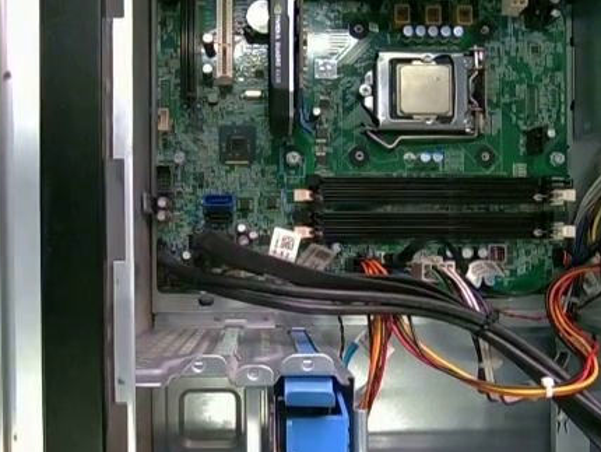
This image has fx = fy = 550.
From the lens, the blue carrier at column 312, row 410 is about 0.184 m away.
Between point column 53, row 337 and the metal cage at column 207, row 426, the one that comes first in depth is point column 53, row 337.
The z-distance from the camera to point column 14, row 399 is 0.326 m.
